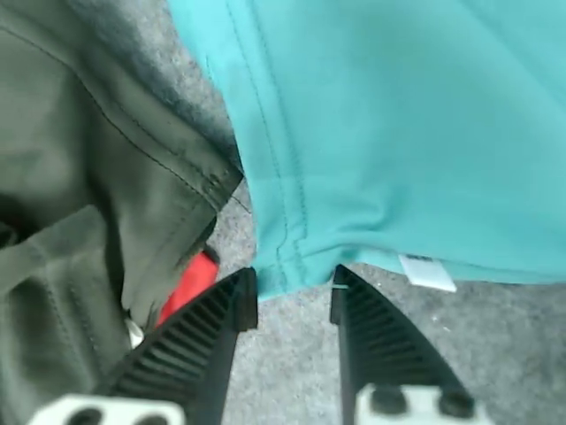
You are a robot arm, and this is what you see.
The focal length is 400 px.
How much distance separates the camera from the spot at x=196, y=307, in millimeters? The depth is 107 millimeters.
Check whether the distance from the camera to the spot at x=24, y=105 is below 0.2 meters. yes
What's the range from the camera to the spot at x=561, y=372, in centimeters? Approximately 17.3 centimeters.
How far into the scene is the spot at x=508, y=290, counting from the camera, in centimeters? 15.9 centimeters or so.
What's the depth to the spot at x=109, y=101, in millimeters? Somewhere near 131 millimeters.
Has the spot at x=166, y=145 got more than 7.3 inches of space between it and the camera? no
